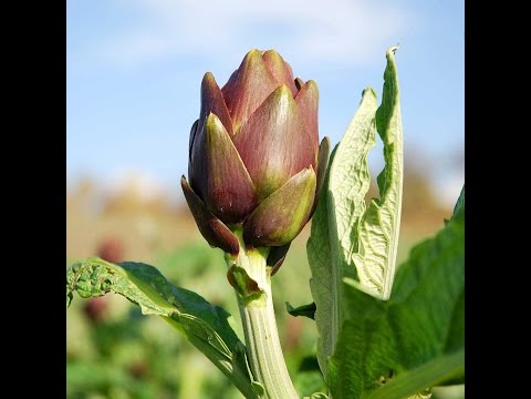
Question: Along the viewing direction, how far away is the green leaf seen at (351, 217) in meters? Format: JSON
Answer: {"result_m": 0.62}

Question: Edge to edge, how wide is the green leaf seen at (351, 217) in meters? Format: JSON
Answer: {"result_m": 0.04}

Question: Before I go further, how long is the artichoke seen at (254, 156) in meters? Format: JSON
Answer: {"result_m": 0.10}

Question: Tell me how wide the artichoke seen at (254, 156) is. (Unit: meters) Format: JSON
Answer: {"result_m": 0.07}

